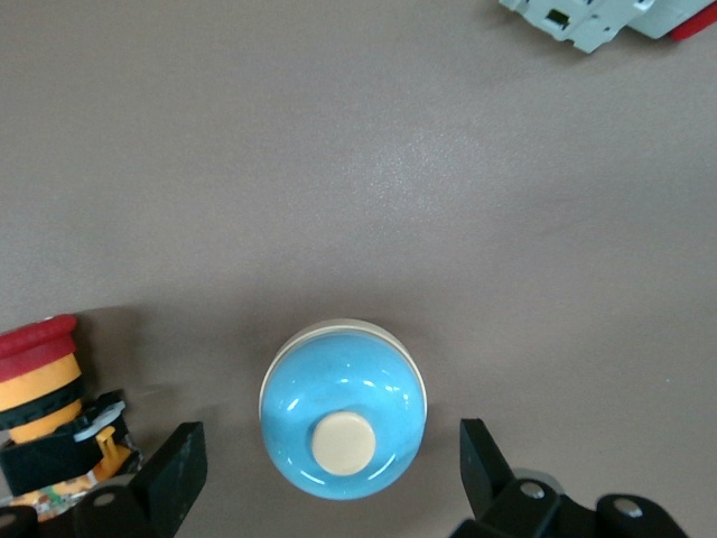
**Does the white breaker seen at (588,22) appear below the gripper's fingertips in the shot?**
no

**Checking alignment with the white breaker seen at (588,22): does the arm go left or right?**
right

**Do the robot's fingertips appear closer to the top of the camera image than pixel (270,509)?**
yes

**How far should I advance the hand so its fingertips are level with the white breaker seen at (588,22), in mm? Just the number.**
7

